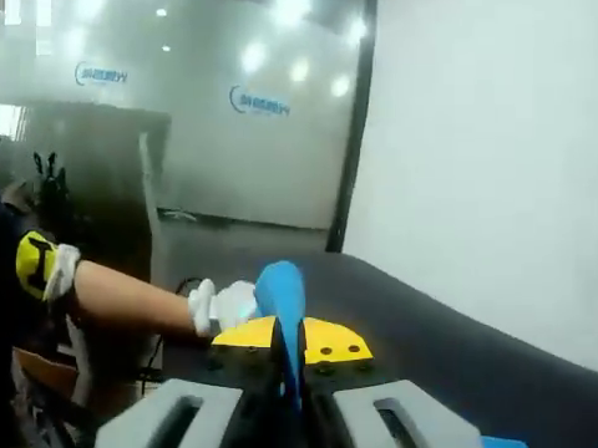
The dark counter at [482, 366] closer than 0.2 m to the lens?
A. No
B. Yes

A

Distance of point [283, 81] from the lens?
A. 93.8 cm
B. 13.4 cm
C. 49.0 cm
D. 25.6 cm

A

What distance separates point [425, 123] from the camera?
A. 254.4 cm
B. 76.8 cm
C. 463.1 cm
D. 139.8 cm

B

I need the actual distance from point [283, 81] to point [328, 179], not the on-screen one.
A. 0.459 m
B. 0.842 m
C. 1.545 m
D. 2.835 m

A

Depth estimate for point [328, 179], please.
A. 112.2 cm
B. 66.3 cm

A

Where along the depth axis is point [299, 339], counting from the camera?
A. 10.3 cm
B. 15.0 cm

A

